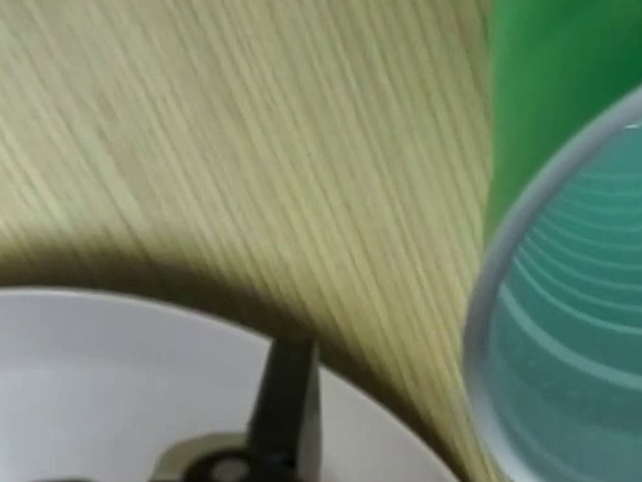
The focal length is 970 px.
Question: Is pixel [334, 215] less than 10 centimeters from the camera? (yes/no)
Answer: no

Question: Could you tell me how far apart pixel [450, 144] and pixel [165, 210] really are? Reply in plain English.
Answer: They're about 8.0 centimeters apart.

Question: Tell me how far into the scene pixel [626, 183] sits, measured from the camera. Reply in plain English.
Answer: Roughly 21.8 centimeters.

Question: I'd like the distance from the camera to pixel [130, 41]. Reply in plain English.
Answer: About 25.0 centimeters from the camera.

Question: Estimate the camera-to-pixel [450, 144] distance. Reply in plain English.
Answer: The depth is 25.0 centimeters.

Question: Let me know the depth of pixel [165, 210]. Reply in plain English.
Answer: Its depth is about 27.0 centimeters.

